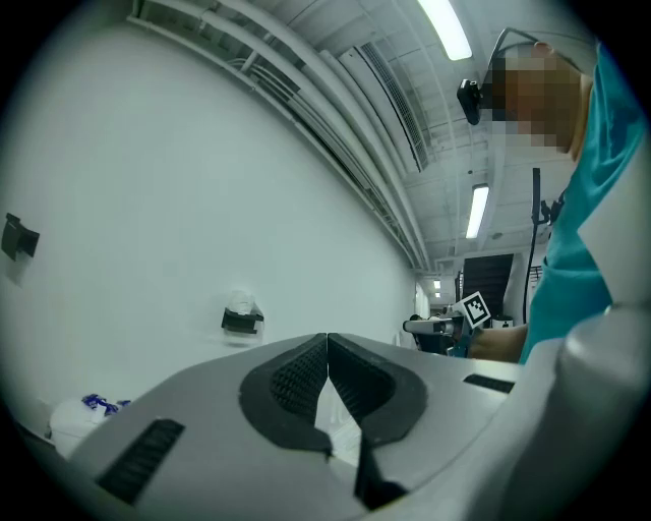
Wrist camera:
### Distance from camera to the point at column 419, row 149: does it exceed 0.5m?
yes

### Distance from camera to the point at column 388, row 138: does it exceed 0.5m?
yes

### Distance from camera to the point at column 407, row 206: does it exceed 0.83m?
yes

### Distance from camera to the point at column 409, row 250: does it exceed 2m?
yes

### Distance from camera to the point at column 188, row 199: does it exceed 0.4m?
yes

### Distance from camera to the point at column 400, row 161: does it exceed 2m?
no

